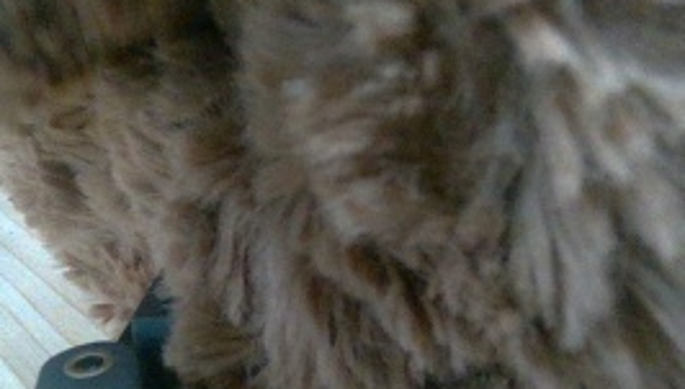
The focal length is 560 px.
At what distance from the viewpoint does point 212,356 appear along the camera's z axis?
0.08 metres

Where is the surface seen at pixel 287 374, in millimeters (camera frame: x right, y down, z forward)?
(-7, 24, 73)

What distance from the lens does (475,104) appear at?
64 mm

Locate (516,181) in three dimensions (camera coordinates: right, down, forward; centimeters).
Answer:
(1.9, -0.1, 6.3)

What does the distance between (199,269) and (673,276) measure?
5.7 cm

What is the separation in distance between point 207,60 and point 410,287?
0.04 meters

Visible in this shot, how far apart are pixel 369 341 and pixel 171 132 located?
40mm

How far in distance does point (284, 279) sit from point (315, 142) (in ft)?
0.06

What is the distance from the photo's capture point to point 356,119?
0.216 feet

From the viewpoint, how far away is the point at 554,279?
0.204 feet

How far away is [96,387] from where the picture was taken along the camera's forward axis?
0.07 m

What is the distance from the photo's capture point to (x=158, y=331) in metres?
0.08

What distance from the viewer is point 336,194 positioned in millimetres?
68

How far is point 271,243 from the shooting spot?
0.07 meters

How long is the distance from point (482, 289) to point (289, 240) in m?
0.03

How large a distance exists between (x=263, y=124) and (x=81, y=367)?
0.134 feet

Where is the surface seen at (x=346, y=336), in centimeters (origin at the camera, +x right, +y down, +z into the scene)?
(0.0, 1.8, 7.1)

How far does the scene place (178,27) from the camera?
0.08 metres
